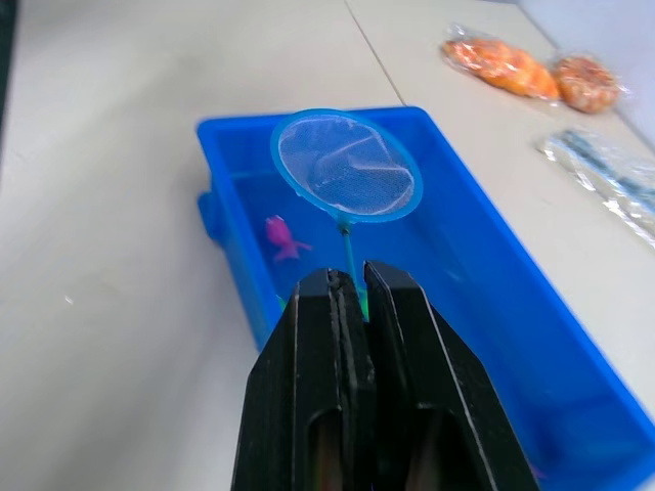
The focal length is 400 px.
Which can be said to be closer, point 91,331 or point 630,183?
point 91,331

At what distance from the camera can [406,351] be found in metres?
0.06

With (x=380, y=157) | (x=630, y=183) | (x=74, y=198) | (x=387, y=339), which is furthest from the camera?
(x=630, y=183)

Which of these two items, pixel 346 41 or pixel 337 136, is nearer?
pixel 337 136

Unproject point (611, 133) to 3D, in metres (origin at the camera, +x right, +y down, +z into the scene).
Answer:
(0.400, -0.154, 0.558)

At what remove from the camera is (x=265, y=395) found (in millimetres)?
60

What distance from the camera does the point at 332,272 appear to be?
0.09m

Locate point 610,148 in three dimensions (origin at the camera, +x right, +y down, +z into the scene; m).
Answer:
(0.376, -0.125, 0.525)

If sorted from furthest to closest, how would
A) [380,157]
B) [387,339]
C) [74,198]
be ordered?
[74,198]
[380,157]
[387,339]

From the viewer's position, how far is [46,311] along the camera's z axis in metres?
0.25

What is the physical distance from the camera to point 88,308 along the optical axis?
0.25 metres

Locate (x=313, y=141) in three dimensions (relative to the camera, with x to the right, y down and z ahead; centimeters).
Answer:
(-0.7, -4.9, 19.5)

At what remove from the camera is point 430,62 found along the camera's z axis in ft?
1.78

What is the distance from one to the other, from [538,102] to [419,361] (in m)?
0.62

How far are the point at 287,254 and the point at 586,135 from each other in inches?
18.69

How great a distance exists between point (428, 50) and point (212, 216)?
1.447ft

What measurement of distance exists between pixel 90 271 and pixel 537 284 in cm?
29.7

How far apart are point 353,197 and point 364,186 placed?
0.01m

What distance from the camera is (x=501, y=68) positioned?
541 millimetres

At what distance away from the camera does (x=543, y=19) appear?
26.84 inches

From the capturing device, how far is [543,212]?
43.2 centimetres

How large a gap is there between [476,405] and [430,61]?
0.57m

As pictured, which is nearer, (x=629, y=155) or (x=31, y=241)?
(x=31, y=241)
